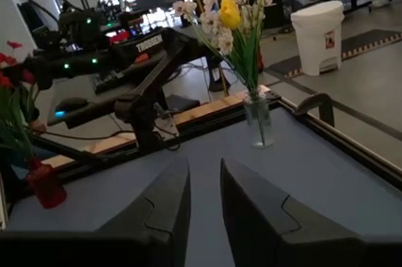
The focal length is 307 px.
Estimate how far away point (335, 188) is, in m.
0.518
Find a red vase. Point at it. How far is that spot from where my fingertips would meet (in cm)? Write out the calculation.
Where the fingertips would meet: at (206, 170), depth ≈ 10.9 cm
Red vase: at (47, 185), depth ≈ 68.9 cm
Ahead = object depth - fingertip depth = 68.9 - 10.9 = 58.0 cm
Right of the fingertips ≈ -30.4 cm
Down from the fingertips ≈ 13.3 cm
Total distance = √(ahead² + right² + down²) = √(58.0² + (-30.4)² + 13.3²) = 66.8 cm
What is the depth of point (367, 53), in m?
3.159
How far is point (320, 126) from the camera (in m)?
0.671
